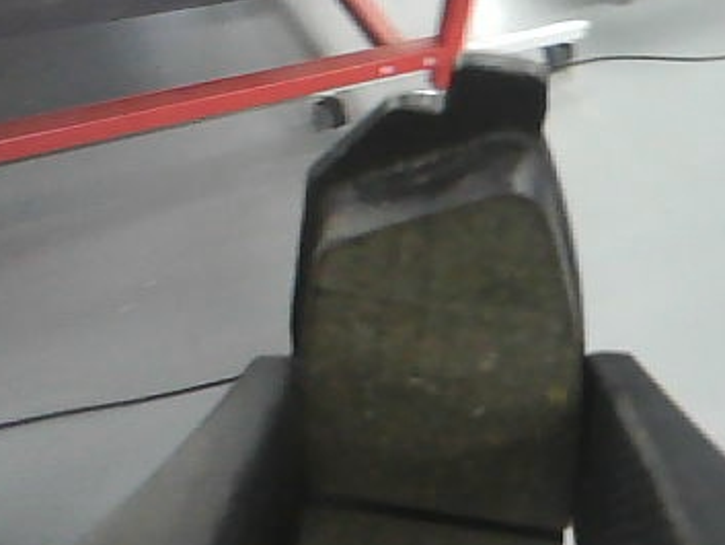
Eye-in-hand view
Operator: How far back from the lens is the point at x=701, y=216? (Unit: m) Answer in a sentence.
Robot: The point at x=701, y=216 sits about 1.64 meters away.
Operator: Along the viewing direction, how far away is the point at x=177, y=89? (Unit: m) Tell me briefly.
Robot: Somewhere near 1.62 meters.
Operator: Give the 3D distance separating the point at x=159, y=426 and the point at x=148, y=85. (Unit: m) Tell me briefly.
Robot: approx 0.70 meters
